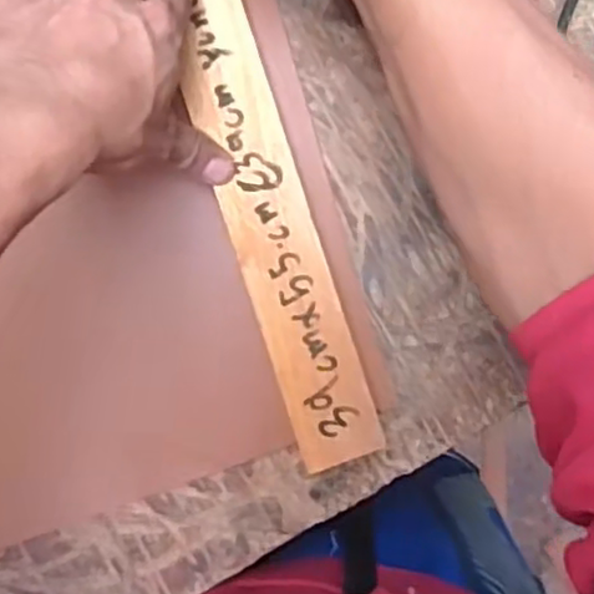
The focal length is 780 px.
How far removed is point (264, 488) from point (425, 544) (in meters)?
0.19

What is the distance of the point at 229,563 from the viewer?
495 millimetres

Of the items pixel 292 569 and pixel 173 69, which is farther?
pixel 292 569

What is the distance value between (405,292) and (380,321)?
0.93 inches

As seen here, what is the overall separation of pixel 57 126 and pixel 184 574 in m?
0.29

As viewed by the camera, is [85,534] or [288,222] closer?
[288,222]

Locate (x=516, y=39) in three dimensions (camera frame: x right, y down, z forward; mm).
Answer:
(77, -91, 260)

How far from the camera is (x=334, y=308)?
0.45 m

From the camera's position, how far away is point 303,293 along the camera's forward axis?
446mm

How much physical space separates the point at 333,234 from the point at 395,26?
198 millimetres

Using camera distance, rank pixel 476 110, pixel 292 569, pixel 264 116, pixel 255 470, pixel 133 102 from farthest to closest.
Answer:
1. pixel 292 569
2. pixel 255 470
3. pixel 264 116
4. pixel 133 102
5. pixel 476 110

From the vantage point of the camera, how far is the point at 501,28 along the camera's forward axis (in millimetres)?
261

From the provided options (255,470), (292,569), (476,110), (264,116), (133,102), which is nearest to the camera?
(476,110)

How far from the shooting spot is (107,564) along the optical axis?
1.639 feet

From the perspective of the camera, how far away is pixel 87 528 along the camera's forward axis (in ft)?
1.64

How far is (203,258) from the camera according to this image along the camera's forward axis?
0.49m

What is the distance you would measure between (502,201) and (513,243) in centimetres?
1.7

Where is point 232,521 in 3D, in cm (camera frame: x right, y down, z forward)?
(-3.6, 13.1, 49.3)

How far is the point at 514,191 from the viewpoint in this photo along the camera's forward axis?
27.2cm

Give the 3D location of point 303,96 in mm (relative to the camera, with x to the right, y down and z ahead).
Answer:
(4, -121, 462)

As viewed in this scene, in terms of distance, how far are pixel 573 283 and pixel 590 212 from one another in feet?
0.09

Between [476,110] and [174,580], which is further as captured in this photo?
[174,580]

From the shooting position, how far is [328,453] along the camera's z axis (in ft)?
1.50
